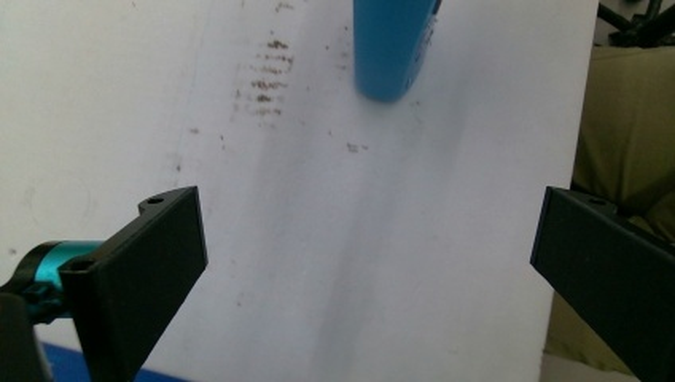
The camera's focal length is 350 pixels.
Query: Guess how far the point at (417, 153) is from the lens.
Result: 260 millimetres.
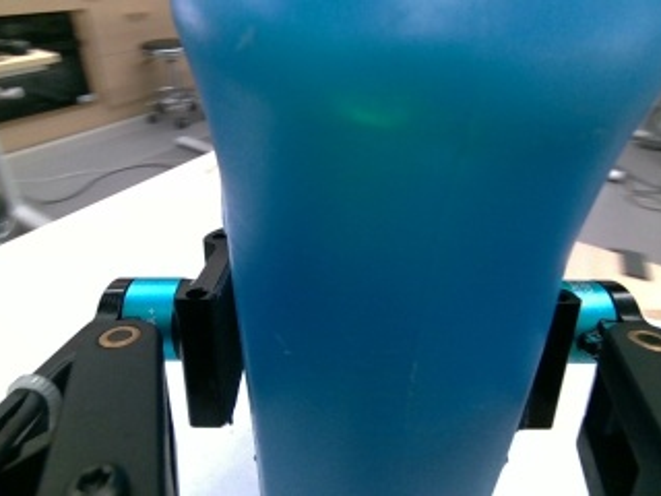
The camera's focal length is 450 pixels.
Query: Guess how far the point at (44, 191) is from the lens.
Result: 1852 millimetres.
